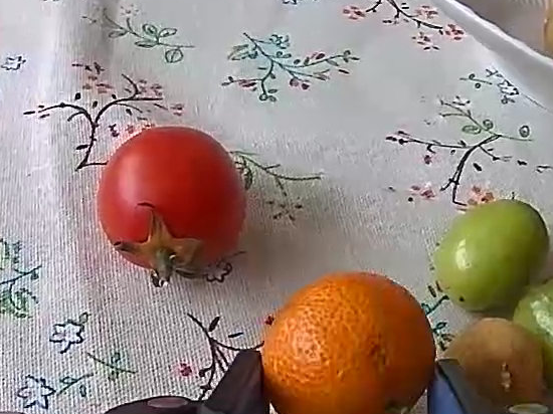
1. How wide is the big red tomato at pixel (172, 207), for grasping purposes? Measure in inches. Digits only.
1.5
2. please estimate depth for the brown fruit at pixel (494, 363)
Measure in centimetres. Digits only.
16.5
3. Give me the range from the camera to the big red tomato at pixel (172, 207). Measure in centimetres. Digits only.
17.7
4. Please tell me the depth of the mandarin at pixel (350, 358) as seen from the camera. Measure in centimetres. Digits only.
13.5
